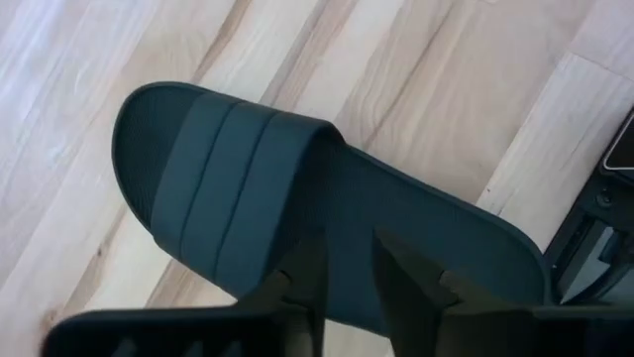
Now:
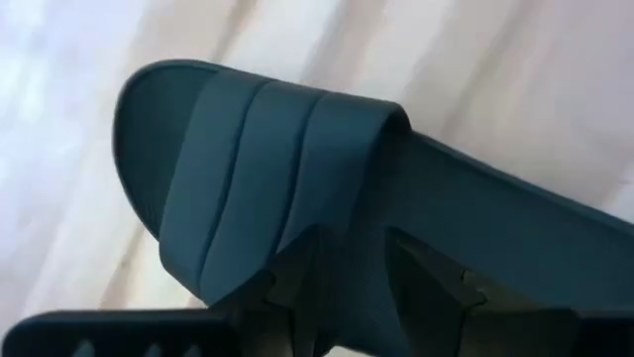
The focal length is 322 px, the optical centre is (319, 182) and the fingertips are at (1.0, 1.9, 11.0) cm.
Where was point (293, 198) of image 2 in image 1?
[241, 193]
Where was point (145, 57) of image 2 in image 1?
[136, 77]
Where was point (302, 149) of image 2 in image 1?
[254, 154]
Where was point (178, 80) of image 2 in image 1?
[171, 98]
